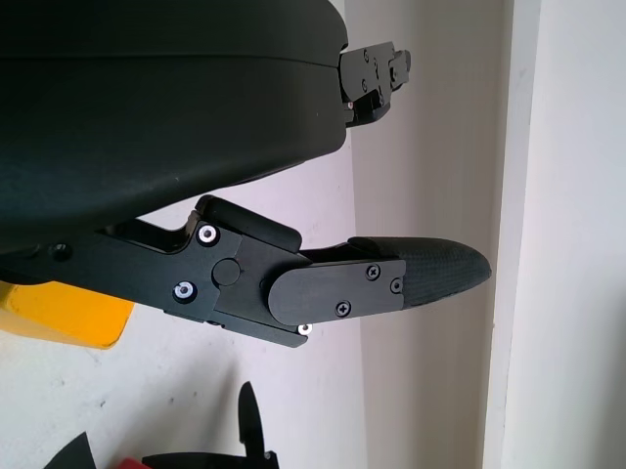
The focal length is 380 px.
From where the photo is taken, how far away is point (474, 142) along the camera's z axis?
0.49 m

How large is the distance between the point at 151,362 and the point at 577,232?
496 mm

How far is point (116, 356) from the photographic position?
206 millimetres

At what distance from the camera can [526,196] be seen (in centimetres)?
47.6

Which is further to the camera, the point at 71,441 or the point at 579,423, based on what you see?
the point at 579,423

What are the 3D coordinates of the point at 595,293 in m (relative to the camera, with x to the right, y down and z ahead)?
(0.362, 0.079, 0.484)

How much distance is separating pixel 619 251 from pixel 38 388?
57.8cm

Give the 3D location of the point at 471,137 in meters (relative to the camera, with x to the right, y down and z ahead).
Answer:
(0.207, -0.122, 0.493)

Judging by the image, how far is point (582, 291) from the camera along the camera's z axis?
0.49m

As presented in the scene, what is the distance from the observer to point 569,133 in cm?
44.7

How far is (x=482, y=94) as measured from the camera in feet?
1.55

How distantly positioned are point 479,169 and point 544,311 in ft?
0.68

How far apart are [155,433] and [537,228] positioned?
1.554 ft

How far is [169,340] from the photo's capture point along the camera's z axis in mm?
250

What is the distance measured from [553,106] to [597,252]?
7.39 inches

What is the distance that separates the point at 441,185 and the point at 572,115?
16.7 centimetres

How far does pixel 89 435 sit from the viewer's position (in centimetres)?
18.8

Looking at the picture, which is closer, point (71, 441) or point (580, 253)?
point (71, 441)

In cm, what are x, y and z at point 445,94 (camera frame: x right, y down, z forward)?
(17.4, -17.8, 49.4)

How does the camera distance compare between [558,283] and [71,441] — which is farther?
[558,283]

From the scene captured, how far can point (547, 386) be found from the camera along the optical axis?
0.54 metres
